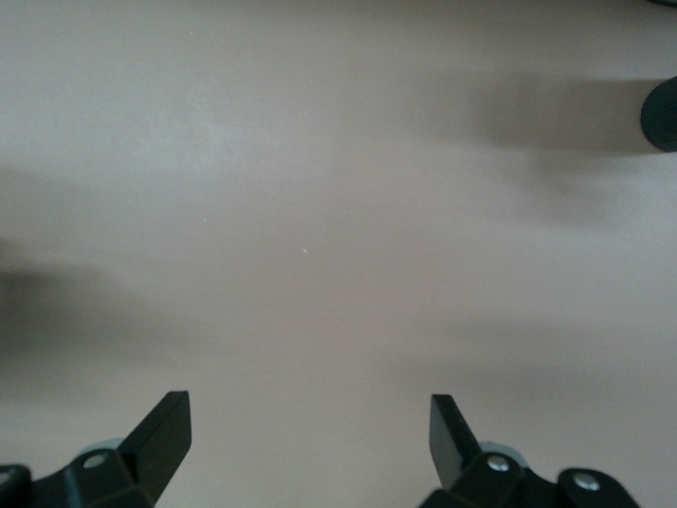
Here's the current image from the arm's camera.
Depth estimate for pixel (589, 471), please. It's 0.099 m away.
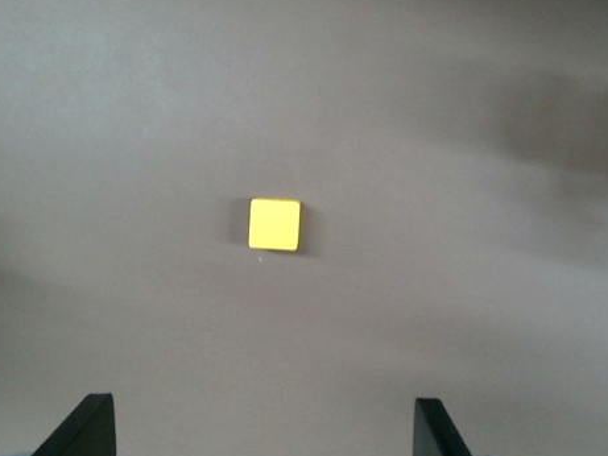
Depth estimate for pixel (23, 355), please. It's 0.585 m away.
